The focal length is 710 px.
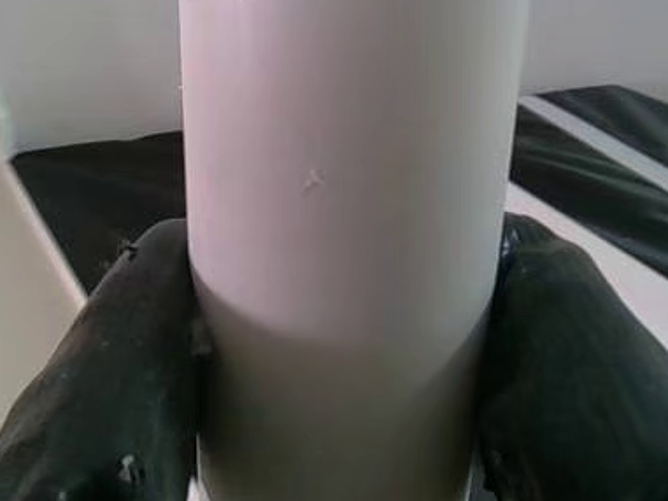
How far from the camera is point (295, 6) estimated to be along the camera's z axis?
0.199ft

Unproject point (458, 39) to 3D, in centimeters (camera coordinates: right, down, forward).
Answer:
(1.1, -1.9, 6.3)

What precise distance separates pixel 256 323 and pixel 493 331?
25 mm

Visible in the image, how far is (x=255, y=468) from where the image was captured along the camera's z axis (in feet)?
0.255

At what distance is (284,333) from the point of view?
7.0cm

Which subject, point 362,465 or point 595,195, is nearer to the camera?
point 362,465

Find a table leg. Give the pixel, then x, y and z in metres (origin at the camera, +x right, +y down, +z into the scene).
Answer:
[341,179], at (0.000, -0.006, 0.064)

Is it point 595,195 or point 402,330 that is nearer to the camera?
point 402,330

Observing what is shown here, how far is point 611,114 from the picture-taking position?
0.591 meters

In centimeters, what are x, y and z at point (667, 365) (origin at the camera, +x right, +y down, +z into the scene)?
(2.9, 1.0, 6.6)

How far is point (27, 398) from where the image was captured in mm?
62

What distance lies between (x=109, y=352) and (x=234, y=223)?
1.7 cm

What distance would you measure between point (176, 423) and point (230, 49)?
35mm

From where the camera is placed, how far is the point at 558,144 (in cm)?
54.4

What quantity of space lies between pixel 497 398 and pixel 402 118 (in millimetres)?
29

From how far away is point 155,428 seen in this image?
6.1cm

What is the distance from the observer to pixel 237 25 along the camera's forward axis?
63 mm
